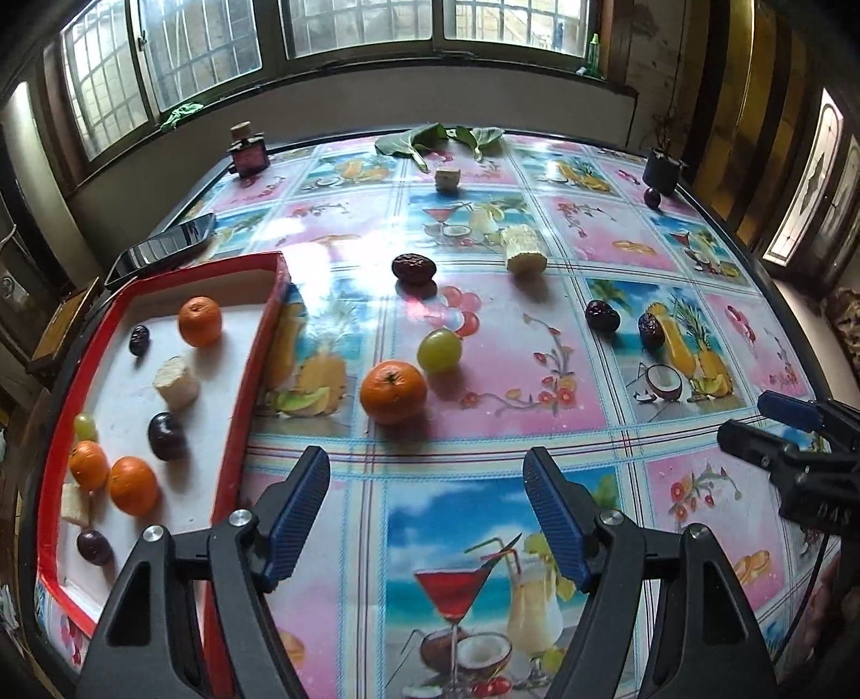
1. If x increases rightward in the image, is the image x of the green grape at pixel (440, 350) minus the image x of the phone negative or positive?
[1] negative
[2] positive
2
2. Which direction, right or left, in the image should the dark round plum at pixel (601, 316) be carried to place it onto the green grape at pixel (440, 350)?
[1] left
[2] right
1
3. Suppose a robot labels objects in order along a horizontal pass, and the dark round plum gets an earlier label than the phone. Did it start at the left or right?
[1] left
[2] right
2
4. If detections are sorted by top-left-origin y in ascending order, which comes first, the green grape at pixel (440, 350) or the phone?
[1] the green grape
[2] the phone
2
